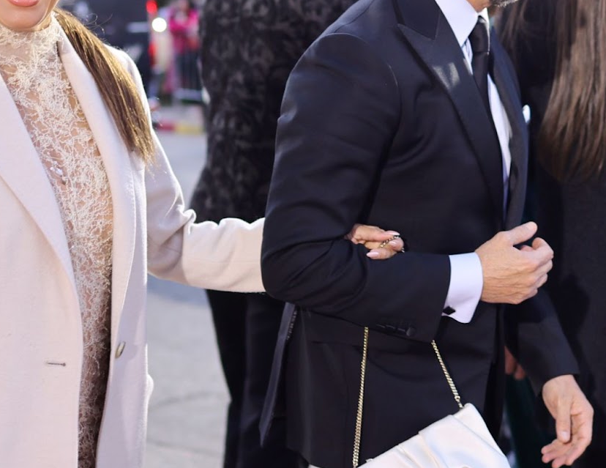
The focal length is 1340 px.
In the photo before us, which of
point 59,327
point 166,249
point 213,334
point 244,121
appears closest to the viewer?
point 59,327

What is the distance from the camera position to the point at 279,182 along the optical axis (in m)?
2.28

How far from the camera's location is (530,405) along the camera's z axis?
3.57 metres

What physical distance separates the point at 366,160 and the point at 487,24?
475 millimetres

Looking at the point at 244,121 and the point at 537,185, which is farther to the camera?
the point at 244,121

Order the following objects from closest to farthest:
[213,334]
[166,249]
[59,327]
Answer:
[59,327], [166,249], [213,334]

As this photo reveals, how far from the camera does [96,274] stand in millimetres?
2278

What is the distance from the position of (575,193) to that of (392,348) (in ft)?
2.72

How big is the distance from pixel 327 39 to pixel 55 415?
78cm

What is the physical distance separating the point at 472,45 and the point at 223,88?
4.45ft

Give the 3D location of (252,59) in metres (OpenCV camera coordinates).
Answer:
(-0.14, -0.47, 3.62)

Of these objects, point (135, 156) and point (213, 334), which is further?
point (213, 334)

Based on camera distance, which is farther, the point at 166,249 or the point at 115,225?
the point at 166,249

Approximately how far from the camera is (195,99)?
18362 mm

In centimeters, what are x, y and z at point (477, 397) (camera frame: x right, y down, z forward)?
(31, 29, 243)

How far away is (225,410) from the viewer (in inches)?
229

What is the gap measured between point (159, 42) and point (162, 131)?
94.8 inches

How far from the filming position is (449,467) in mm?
2237

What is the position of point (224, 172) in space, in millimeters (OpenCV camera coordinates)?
(-217, -170, 3678)

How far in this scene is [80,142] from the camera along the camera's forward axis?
231cm

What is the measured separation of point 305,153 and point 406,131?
178 mm

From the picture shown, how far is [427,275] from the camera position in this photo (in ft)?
7.34

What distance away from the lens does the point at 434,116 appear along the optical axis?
2.28 metres
